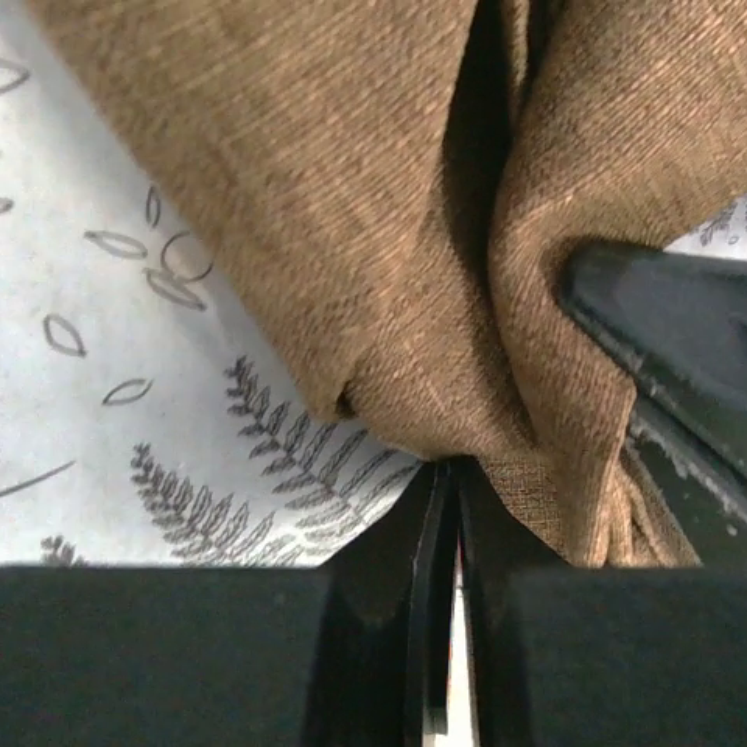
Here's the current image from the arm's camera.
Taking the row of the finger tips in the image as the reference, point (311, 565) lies below it.
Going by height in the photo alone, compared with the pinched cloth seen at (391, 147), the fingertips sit lower.
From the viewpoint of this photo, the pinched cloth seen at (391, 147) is 3 in away.
